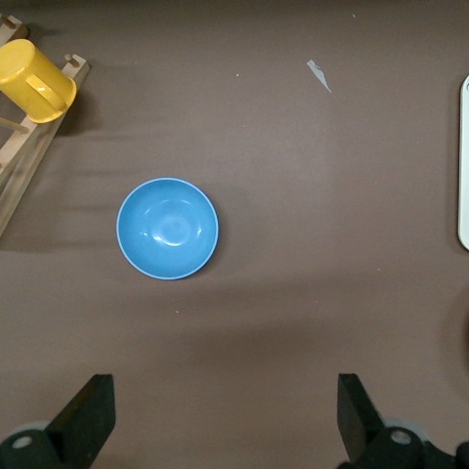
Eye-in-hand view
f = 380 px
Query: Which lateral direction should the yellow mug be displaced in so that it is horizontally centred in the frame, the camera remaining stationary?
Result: right
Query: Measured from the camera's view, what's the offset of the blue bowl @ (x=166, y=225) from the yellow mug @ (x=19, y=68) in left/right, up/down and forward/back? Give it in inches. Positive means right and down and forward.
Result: [+5.6, +6.8, +4.5]
